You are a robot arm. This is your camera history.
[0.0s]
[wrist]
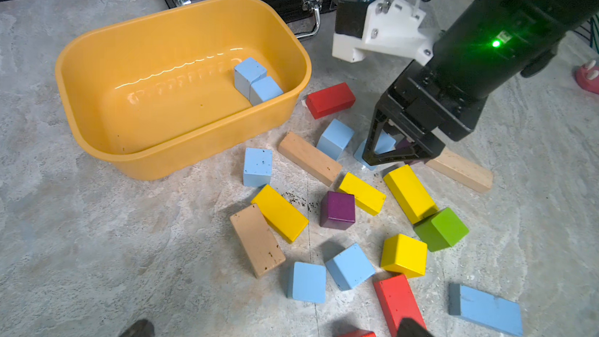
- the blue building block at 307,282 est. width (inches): 1.3
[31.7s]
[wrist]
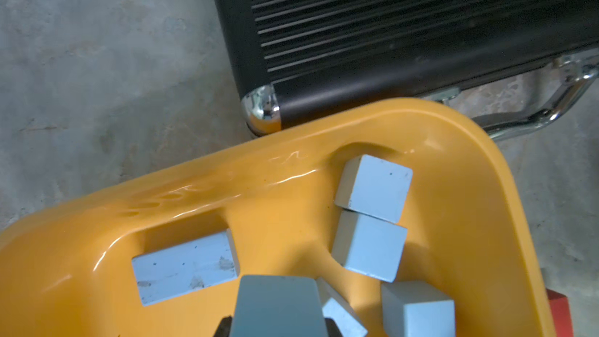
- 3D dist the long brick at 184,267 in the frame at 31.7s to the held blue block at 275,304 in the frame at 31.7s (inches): 3.5
